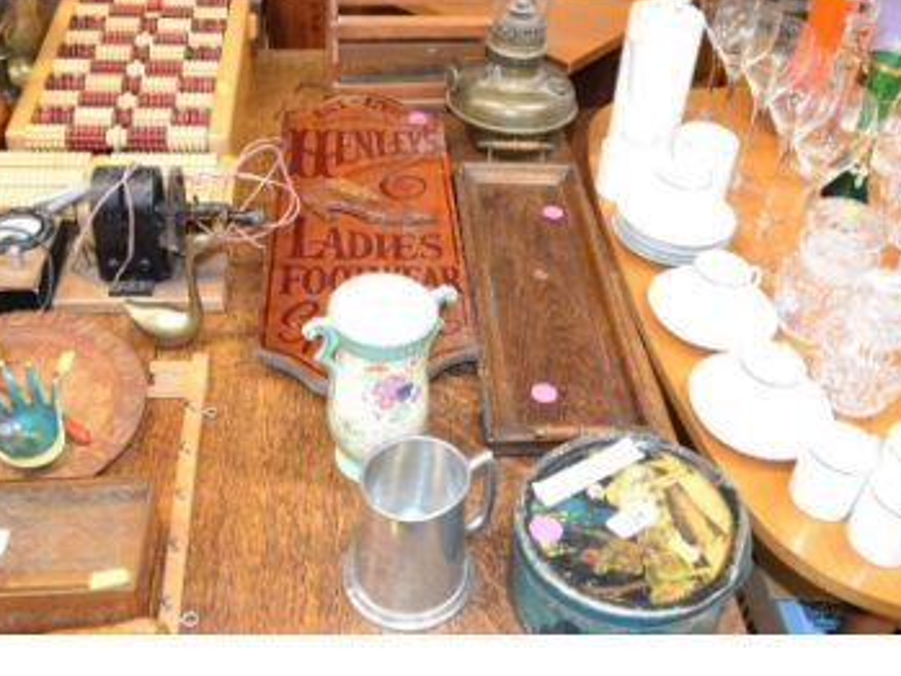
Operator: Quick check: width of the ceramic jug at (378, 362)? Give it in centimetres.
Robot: 10.7cm
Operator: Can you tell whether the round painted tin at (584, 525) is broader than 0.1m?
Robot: yep
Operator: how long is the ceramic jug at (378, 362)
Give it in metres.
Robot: 0.175m
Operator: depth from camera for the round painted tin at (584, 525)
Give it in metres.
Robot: 1.274m
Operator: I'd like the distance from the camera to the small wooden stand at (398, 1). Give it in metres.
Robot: 1.843m
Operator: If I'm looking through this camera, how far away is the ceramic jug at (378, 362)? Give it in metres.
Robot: 1.314m
